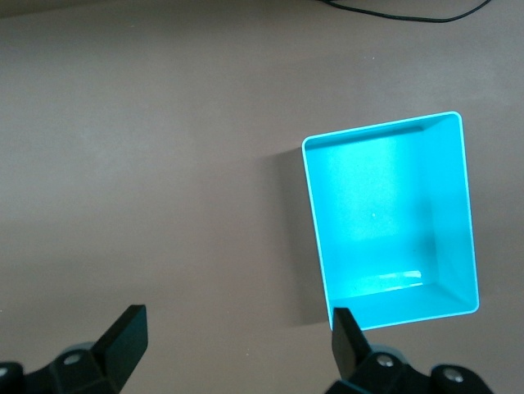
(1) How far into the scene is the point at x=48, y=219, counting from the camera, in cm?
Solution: 59.4
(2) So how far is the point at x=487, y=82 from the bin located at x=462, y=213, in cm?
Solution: 24.1
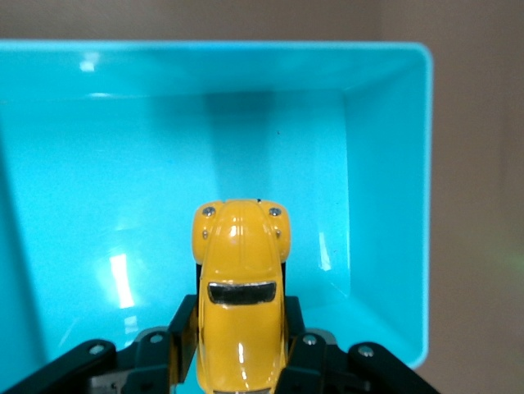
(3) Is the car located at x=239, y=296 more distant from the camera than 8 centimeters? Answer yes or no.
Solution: Yes.
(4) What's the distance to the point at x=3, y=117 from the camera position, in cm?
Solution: 23.0
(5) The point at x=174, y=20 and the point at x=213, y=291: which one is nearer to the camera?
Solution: point at x=213, y=291
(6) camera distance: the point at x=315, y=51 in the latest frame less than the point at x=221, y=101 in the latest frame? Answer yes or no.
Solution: Yes.
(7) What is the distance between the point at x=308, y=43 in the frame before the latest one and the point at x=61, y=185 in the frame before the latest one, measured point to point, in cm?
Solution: 51.6
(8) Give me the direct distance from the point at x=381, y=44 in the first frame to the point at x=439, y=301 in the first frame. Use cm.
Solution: 45.4
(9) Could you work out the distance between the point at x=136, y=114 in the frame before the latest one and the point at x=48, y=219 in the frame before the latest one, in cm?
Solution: 26.2
